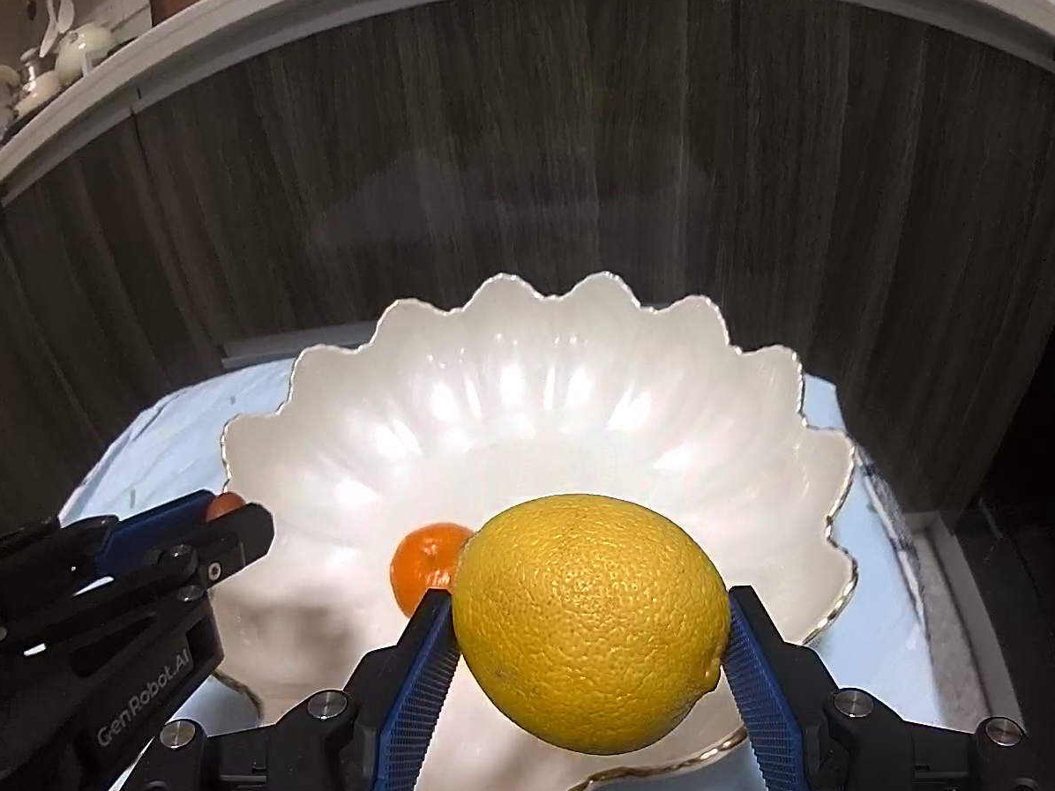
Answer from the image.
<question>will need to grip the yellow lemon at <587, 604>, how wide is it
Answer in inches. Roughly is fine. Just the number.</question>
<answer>2</answer>
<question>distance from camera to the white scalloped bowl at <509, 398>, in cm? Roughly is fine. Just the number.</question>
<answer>31</answer>
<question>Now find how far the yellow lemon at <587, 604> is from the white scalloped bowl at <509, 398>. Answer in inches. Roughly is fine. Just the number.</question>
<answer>9</answer>
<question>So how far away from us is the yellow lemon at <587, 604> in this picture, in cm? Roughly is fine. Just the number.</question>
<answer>9</answer>
